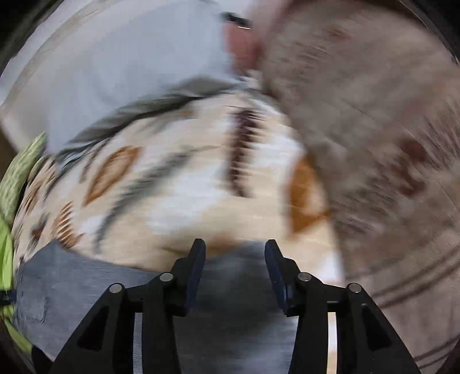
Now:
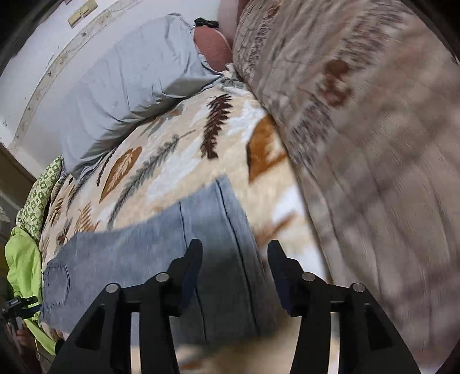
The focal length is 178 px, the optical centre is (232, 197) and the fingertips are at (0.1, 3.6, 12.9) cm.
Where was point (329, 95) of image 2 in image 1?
[401, 177]
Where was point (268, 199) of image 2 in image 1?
[308, 264]
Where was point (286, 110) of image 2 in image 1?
[339, 163]
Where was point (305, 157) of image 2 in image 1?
[356, 228]
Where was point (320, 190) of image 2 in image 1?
[367, 268]
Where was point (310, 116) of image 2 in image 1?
[372, 187]
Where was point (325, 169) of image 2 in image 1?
[377, 251]
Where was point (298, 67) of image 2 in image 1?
[362, 118]
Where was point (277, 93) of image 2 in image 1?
[327, 135]
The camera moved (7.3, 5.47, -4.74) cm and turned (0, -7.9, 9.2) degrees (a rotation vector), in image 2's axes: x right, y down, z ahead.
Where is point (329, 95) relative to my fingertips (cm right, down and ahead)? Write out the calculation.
In image 1: (401, 177)
Lens distortion: too large to triangulate
Depth by eye ≈ 13.6 cm
Right of the camera ≈ 9.6 cm
Down from the camera ≈ -10.2 cm
From the fingertips = (right, down, depth) − fingertips = (9.6, -10.2, 13.6) − (0.1, 3.6, 12.9) = (9.5, -13.8, 0.7) cm
Between the fingers? no
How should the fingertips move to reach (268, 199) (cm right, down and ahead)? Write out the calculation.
In image 1: (308, 264)
Lens distortion: too large to triangulate
Depth by eye ≈ 20.3 cm
Right of the camera = (x − centre x) × depth ÷ focal length = (268 − 232) × 20.3 ÷ 178 = 4.1 cm
Down from the camera = (y − centre y) × depth ÷ focal length = (199 − 197) × 20.3 ÷ 178 = 0.2 cm
From the fingertips = (right, down, depth) − fingertips = (4.1, 0.2, 20.3) − (0.1, 3.6, 12.9) = (4.0, -3.4, 7.4) cm
Between the fingers? no
